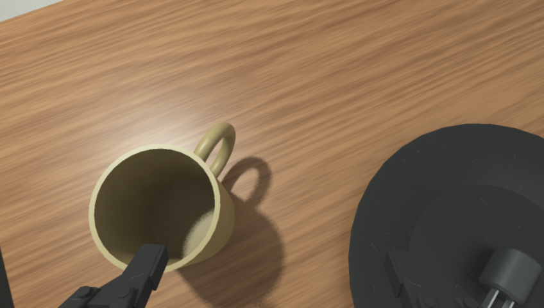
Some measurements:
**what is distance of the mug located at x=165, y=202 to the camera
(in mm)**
268

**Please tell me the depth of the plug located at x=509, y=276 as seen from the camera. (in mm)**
232

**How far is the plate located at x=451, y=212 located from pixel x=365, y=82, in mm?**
140

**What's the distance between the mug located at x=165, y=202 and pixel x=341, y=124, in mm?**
172

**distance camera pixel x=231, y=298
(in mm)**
253

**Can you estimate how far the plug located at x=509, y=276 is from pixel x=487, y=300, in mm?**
24

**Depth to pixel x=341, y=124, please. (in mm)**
295

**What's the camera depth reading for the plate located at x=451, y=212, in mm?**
271

